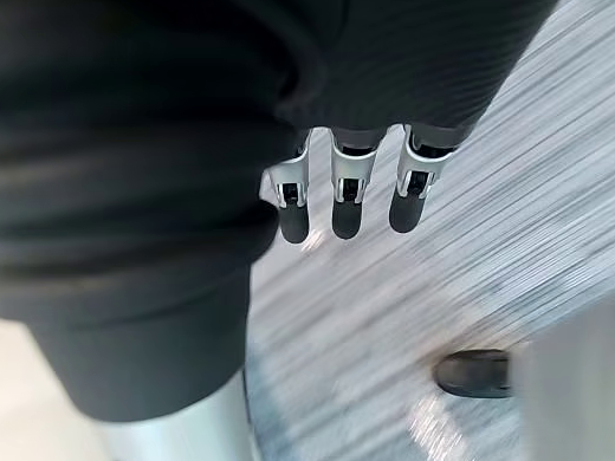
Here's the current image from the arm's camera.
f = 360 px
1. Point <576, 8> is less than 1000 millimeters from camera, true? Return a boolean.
true
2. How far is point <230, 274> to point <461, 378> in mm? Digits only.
514
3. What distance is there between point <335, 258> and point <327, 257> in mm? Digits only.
16
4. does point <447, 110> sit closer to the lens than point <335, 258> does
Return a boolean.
true
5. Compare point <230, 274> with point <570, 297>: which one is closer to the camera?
point <230, 274>
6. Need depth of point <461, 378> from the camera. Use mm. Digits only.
475
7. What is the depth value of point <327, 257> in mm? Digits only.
645
